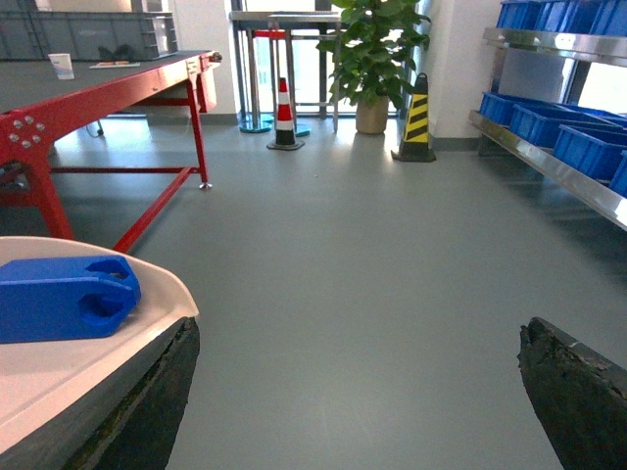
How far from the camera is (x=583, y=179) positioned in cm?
186.6

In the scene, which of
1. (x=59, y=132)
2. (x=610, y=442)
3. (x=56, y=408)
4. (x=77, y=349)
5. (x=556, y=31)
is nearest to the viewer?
(x=610, y=442)

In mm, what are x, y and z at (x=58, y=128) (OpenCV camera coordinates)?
(-764, -336, 1132)

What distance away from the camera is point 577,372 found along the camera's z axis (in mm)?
78

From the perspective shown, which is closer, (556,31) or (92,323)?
(92,323)

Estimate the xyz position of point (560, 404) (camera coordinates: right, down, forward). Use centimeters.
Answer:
(5.1, 3.4, 8.2)

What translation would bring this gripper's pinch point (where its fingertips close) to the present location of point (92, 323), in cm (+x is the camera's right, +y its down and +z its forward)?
(-15.8, 2.9, 15.3)

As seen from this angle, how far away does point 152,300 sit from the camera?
286mm

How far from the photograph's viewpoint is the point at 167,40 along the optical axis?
2.256 metres

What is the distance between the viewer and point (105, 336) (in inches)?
10.29

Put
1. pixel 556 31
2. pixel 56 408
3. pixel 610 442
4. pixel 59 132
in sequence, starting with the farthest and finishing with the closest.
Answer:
pixel 556 31 → pixel 59 132 → pixel 56 408 → pixel 610 442

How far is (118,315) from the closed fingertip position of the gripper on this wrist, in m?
0.215

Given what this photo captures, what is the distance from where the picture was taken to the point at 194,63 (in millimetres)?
2336

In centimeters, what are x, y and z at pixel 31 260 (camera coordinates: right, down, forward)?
(-20.6, 1.2, 27.7)

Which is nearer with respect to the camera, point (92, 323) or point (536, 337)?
point (536, 337)

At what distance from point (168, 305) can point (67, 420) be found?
0.230 metres

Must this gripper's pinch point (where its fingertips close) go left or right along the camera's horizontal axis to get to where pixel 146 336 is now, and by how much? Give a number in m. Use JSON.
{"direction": "left", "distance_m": 0.125}

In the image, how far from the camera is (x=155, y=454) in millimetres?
80

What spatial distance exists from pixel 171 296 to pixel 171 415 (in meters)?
0.213

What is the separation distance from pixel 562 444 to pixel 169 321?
24.6 centimetres

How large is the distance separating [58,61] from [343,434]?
65.10 inches

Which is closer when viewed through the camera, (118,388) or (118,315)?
(118,388)

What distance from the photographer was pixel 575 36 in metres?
1.841

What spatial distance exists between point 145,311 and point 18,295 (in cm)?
7.6

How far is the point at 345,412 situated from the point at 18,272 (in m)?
1.065

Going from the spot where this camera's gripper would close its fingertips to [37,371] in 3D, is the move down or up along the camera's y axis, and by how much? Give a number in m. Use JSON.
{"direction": "down", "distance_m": 0.055}

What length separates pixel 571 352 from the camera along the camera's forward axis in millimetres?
81
